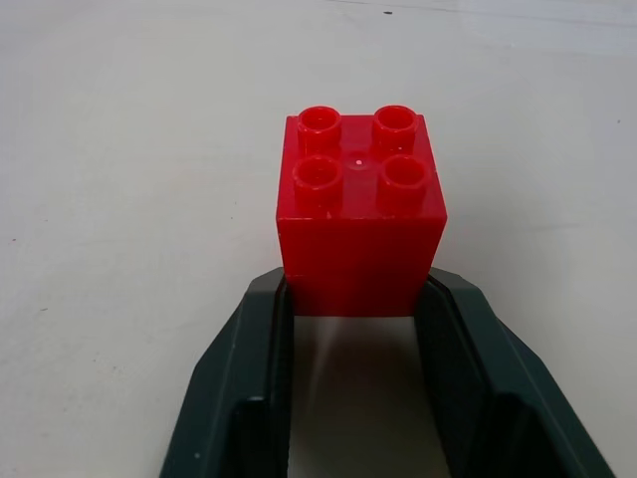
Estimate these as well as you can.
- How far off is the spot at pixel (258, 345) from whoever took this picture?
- Roughly 0.064 metres
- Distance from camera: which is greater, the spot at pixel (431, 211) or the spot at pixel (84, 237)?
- The spot at pixel (84, 237)
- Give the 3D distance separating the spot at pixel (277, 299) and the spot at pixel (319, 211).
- Roughly 0.019 metres
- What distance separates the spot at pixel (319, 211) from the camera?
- Roughly 0.072 metres
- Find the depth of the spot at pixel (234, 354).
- Roughly 0.063 metres
